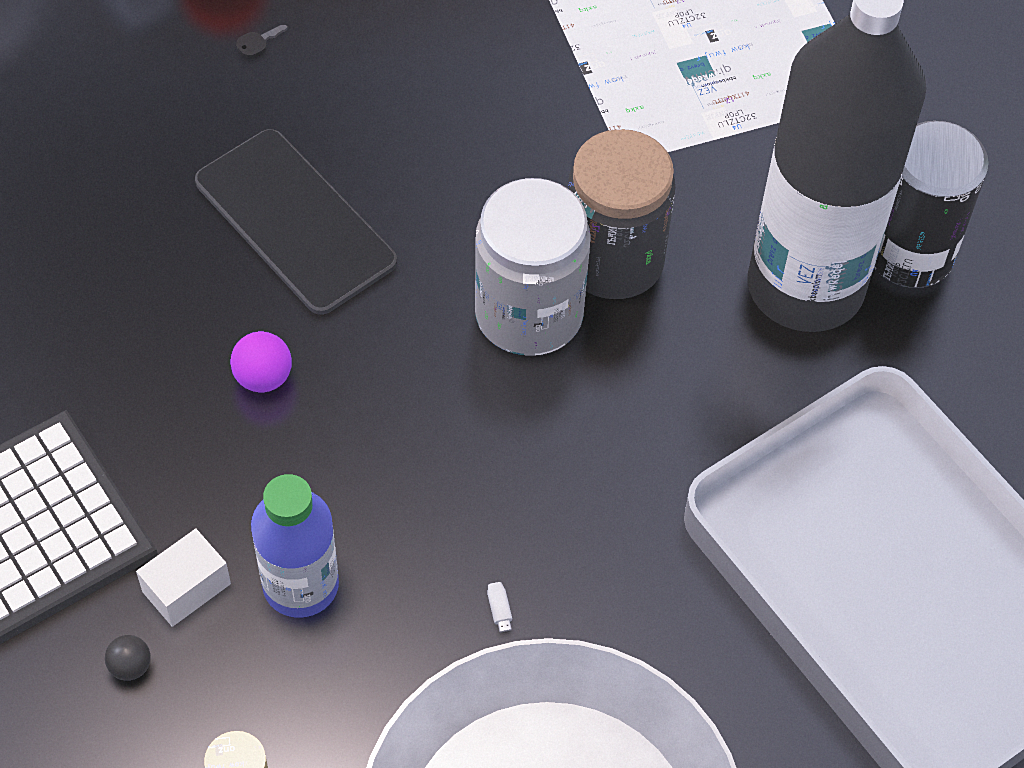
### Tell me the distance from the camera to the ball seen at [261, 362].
1.45 m

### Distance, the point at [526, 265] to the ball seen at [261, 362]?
0.20 m

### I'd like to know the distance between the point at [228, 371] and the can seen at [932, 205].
0.51 m

